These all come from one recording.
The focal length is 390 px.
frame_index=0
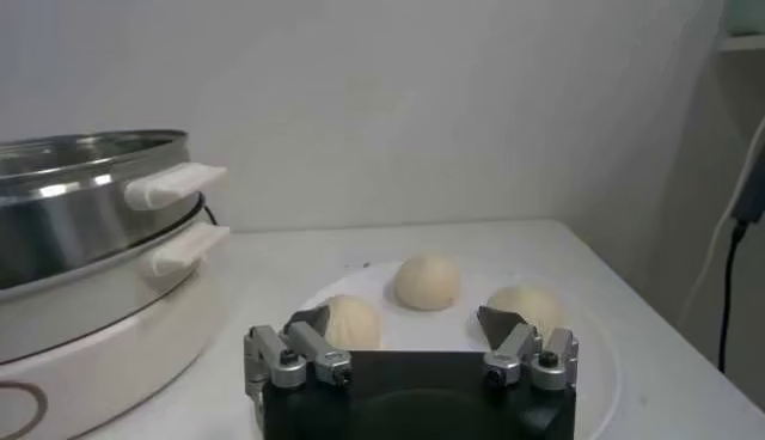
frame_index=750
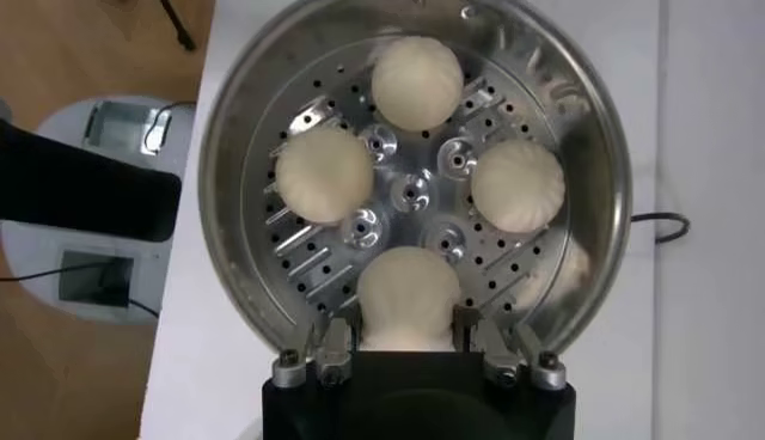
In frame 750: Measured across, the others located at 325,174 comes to 2.9 inches.
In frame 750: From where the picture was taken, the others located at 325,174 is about 11.3 inches away.
